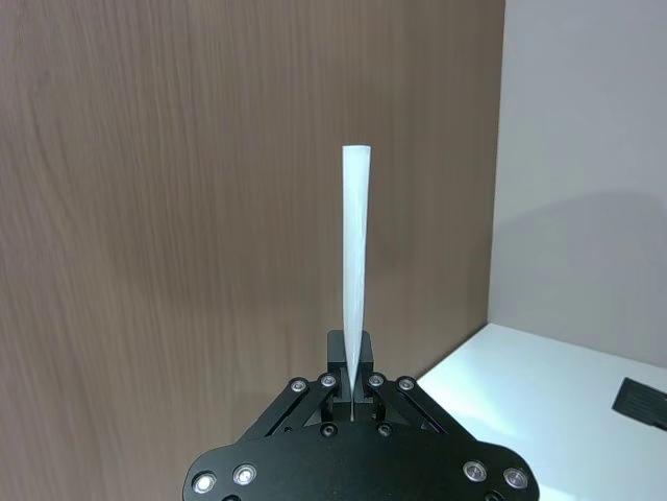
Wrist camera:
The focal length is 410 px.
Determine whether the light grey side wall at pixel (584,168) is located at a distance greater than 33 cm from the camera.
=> Yes
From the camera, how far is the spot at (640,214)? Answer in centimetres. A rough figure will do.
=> About 56 cm from the camera.
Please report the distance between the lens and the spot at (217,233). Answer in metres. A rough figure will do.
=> It's about 0.31 m away.
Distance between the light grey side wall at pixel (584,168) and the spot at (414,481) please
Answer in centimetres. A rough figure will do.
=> The distance is about 61 cm.
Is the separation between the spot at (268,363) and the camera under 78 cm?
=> Yes
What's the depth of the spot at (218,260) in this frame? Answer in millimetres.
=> Depth: 312 mm.
